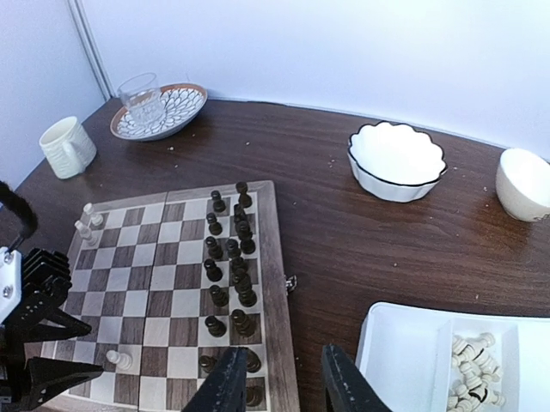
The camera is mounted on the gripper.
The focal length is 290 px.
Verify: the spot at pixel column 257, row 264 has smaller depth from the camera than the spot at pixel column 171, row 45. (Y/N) Y
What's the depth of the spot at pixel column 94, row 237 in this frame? Roughly 326 millimeters
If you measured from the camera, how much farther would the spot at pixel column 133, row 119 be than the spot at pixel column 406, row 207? Roughly 156 millimeters
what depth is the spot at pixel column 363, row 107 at Roughly 530 millimeters
